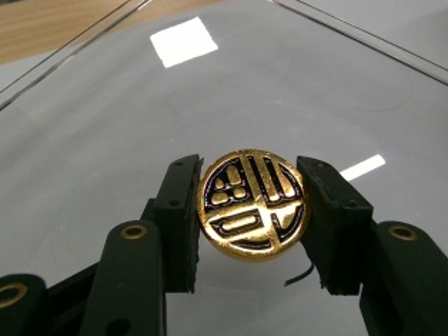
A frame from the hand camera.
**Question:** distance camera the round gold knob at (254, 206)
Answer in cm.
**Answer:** 8.9

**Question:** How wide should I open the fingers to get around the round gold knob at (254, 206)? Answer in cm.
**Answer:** 3.1

